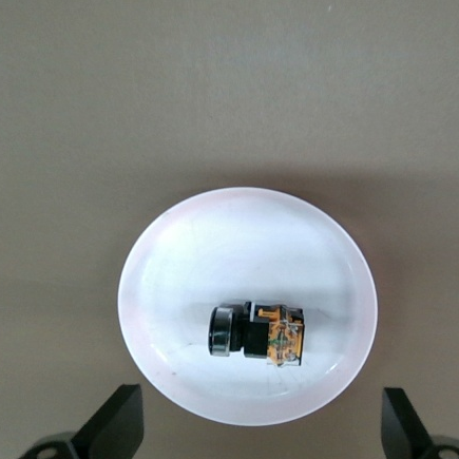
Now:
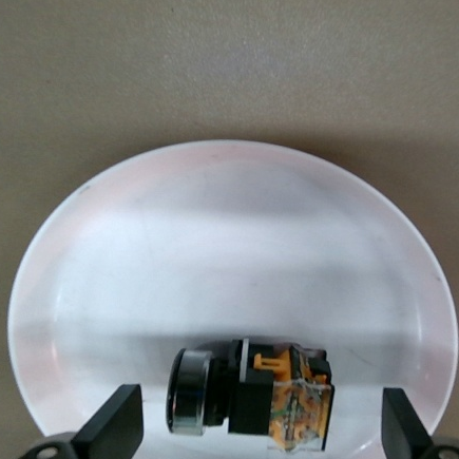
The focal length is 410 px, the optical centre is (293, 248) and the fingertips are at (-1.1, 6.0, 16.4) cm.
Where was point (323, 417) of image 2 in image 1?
[299, 344]
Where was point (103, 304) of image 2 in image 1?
[169, 281]
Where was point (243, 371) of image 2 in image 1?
[252, 317]
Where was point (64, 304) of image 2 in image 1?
[146, 282]
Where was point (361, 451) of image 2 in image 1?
[325, 374]
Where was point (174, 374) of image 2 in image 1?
[212, 319]
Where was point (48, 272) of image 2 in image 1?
[138, 264]
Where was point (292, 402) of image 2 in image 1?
[280, 334]
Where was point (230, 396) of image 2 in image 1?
[245, 331]
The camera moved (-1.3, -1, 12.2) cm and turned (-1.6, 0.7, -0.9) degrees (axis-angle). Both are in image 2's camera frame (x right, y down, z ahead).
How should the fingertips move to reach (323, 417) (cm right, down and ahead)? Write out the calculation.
Same point in image 1: (299, 344)
Lens distortion: small
With the camera's turn undone = (299, 344) rotated by (1.6, -0.7, 0.9) degrees = (293, 332)
Parallax in y = 332 - 417 = -85 px
Pixels from centre = 332 - 248 = 84 px
Depth = (focal length * move down - pixels from centre * move ahead) / parallax = (410 * (-1) - 84 * 12.2) / (-85) = (-410 - 1024.8) / (-85) = -1434.8 / (-85) = 16.9 cm
Right of the camera = (x - centre x) * depth / focal length = (323 - 293) * 16.9 / 410 = 1.2 cm
Down from the camera = (y - centre y) * depth / focal length = (417 - 248) * 16.9 / 410 = 7.0 cm
Offset = (right, down, depth) - fingertips = (1.2, 7.0, 16.9) - (-1.1, 6.0, 16.4) = (2.3, 1.0, 0.5) cm
If I closed now, would that point be between the fingertips? maybe
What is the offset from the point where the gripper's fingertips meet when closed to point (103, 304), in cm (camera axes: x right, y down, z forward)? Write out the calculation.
Same point in image 1: (169, 281)
Lens distortion: small
With the camera's turn undone = (169, 281) rotated by (1.6, -0.7, 0.9) degrees = (163, 268)
Parallax in x = 163 - 103 = 60 px
Pixels from centre = 163 - 293 = -130 px
Depth = (focal length * move right - pixels from centre * move ahead) / parallax = (410 * (-1.3) - (-130) * 12.2) / 60 = (-533 - (-1586)) / 60 = 1053 / 60 = 17.6 cm
Right of the camera = (x - centre x) * depth / focal length = (103 - 293) * 17.6 / 410 = -8.2 cm
Down from the camera = (y - centre y) * depth / focal length = (304 - 248) * 17.6 / 410 = 2.4 cm
Offset = (right, down, depth) - fingertips = (-8.2, 2.4, 17.6) - (-1.1, 6.0, 16.4) = (-7.1, -3.6, 1.2) cm
If I closed now, would that point be between the fingertips? no
